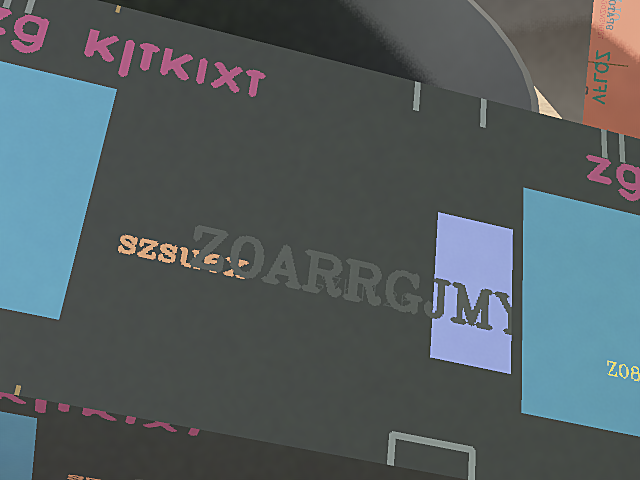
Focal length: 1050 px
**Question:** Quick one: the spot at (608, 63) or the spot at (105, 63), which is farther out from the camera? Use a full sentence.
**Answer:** Comparing the spot at (608, 63) and the spot at (105, 63), the more distant object is the spot at (608, 63).

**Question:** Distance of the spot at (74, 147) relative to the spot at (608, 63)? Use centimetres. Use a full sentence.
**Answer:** A string stretched from the spot at (608, 63) to the spot at (74, 147) would measure 32.0 centimetres.

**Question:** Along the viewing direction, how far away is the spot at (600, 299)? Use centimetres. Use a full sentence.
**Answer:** From the lens, the spot at (600, 299) is about 22.0 centimetres away.

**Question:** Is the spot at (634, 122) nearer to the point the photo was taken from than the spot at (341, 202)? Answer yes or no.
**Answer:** No

